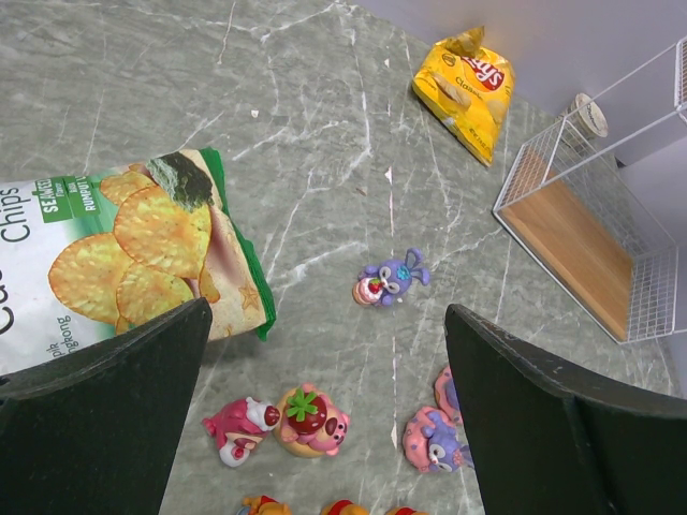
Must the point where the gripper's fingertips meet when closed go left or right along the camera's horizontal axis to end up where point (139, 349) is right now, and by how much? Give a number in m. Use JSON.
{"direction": "left", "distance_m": 0.042}

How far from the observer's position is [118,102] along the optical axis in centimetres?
38.2

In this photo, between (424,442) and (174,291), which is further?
(424,442)

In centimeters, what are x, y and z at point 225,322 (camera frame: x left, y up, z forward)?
(8.0, -4.3, 28.9)

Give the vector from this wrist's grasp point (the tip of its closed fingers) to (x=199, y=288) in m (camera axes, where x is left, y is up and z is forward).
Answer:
(0.088, -0.001, 0.126)

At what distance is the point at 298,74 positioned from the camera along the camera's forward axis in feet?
1.67

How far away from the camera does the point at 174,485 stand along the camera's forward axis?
303mm

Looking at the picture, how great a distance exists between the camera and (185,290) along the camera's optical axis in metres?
0.27

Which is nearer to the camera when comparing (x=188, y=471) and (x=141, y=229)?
(x=141, y=229)

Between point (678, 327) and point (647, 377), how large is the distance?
0.17 meters

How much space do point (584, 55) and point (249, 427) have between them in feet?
2.55

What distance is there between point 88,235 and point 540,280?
569 millimetres

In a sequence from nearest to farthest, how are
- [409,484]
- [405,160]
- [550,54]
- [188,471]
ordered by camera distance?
[188,471] < [409,484] < [405,160] < [550,54]

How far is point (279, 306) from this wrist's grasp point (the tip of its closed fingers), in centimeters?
25.0

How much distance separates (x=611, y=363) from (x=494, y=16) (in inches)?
22.19

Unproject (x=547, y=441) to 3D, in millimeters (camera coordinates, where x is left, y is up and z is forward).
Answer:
(-37, -33, 75)

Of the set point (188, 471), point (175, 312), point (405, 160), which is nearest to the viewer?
point (175, 312)

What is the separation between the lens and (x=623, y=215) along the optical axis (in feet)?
2.67

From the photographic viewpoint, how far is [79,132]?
14.00 inches

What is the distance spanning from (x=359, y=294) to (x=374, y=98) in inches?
11.28

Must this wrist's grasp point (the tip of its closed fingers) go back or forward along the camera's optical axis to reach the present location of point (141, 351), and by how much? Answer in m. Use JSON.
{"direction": "back", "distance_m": 0.050}

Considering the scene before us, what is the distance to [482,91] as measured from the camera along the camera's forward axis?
652 mm

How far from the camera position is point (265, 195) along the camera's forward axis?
0.43 meters

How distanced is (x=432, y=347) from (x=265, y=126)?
30.4 cm

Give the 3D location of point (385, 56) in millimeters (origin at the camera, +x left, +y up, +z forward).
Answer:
(-64, 297, 608)

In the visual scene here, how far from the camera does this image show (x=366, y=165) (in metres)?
0.51

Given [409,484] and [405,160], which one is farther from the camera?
[405,160]
